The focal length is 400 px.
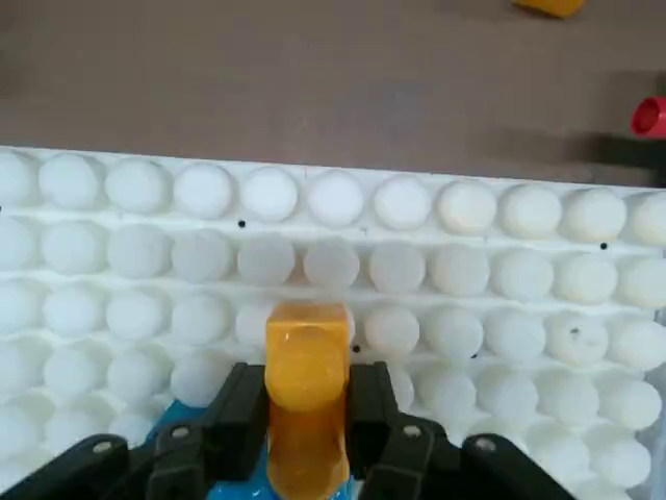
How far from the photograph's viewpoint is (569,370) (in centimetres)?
20.6

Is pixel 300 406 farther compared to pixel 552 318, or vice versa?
pixel 552 318

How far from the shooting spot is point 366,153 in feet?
0.729

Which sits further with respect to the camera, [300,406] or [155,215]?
[155,215]

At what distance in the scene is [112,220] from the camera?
0.667 feet

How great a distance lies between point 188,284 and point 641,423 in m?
0.241

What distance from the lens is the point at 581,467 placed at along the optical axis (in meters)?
0.208

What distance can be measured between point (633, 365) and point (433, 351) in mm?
101

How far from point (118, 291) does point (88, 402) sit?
0.062 metres

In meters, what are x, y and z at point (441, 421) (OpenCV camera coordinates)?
(0.054, 0.085, 0.205)

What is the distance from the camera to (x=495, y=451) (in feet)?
0.299

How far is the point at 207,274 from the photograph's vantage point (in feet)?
0.631

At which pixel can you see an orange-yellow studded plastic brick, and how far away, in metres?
(305, 391), 0.120 metres

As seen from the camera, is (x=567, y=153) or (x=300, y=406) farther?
(x=567, y=153)

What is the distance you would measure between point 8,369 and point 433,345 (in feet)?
0.691

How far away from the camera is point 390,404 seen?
116mm

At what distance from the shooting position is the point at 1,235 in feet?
0.623

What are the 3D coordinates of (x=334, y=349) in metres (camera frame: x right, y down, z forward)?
(0.000, 0.029, 0.125)
